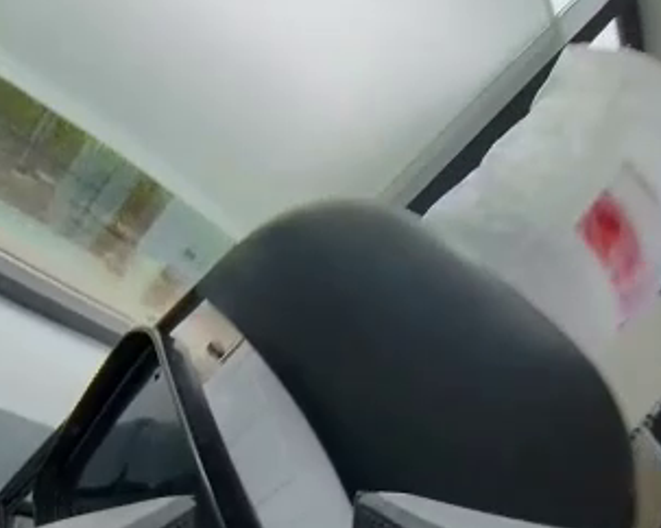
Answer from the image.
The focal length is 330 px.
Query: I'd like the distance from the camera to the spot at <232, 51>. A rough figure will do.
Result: 60 cm.
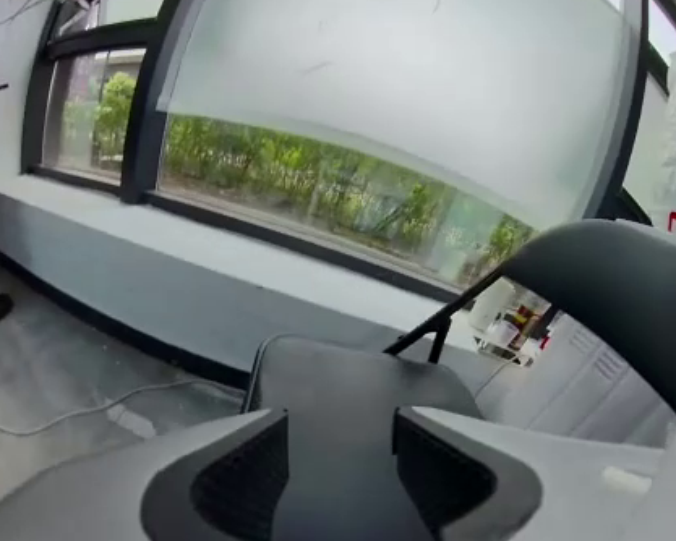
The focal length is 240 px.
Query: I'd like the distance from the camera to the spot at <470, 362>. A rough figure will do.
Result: 58 cm.
